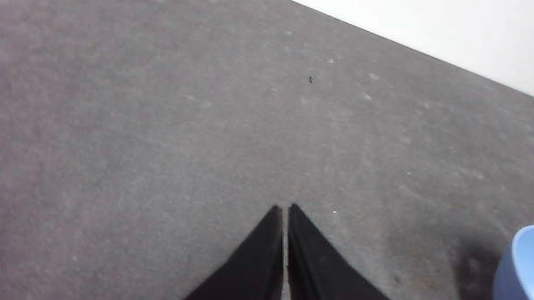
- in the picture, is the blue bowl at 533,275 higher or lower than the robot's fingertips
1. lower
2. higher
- 1. lower
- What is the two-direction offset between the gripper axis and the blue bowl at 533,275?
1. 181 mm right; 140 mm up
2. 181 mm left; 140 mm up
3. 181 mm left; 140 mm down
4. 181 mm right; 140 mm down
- 4. 181 mm right; 140 mm down
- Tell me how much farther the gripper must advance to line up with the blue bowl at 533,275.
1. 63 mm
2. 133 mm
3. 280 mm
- 2. 133 mm
